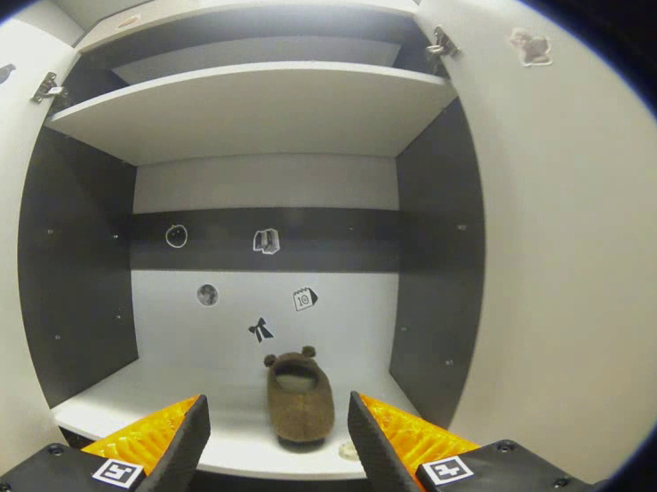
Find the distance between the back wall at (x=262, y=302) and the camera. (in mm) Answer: Around 471 millimeters.
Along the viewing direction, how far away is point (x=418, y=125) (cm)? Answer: Around 35.9 centimeters.
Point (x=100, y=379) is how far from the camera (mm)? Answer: Around 300 millimeters.
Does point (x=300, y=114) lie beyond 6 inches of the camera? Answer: Yes.
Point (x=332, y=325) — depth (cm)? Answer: Around 48.0 centimeters.
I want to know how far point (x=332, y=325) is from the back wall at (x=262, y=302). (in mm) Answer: Around 132 millimeters.
